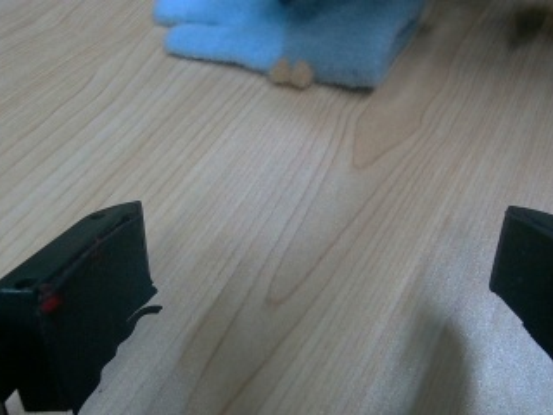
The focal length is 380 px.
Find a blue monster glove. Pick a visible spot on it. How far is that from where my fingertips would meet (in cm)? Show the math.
Where the fingertips would meet: pixel (317, 232), depth ≈ 11.4 cm
Blue monster glove: pixel (322, 40), depth ≈ 15.5 cm
Forward = object depth − fingertip depth = 15.5 − 11.4 = 4.1 cm
Right of the fingertips ≈ 0.6 cm
Down from the fingertips ≈ -7.7 cm
Total distance = √(forward² + right² + down²) = √(4.1² + 0.6² + (-7.7)²) = 8.7 cm
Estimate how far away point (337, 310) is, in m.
0.112
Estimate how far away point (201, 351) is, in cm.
10.8
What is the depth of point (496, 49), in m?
0.169
